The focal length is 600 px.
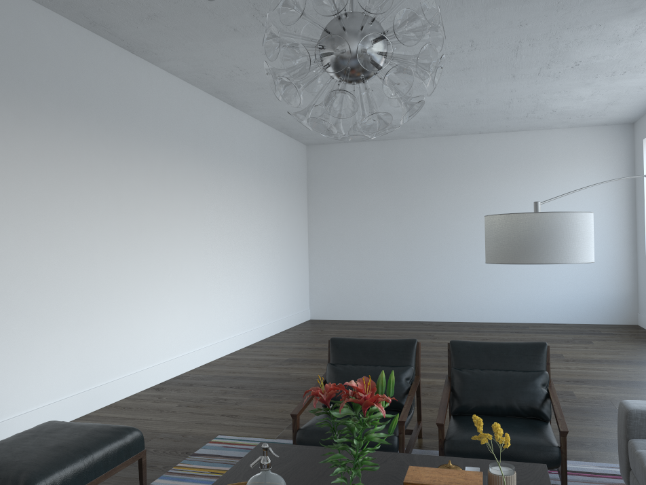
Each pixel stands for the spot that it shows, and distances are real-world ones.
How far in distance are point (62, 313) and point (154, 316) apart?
1357mm

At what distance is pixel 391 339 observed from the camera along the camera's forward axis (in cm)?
422

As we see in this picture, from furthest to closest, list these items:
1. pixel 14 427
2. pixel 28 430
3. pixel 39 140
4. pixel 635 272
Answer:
1. pixel 635 272
2. pixel 39 140
3. pixel 14 427
4. pixel 28 430

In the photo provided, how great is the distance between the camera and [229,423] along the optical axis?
15.2 feet

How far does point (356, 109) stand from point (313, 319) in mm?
9629

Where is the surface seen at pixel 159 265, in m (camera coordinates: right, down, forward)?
(-1.67, 0.23, 6.13)

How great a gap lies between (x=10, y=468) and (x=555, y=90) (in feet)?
23.2

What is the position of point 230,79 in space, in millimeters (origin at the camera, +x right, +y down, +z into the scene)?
(-1033, -1812, 6695)

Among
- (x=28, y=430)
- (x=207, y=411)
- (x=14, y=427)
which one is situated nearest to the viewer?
(x=28, y=430)

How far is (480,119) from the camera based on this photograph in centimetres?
911

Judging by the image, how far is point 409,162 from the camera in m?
10.7

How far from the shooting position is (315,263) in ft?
36.5

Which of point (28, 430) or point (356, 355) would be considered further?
point (356, 355)

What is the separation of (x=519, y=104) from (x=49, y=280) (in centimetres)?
637

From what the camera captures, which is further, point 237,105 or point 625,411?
point 237,105

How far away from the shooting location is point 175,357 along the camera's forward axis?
6.40 metres

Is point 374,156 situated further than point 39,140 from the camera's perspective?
Yes

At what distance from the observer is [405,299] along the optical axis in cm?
1067

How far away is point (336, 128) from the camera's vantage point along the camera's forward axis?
191 centimetres

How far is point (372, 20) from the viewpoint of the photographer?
173cm

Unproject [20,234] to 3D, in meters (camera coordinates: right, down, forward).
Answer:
(-2.18, -0.06, 4.31)

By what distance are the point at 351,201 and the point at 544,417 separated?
24.8ft

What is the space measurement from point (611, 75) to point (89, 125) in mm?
5592
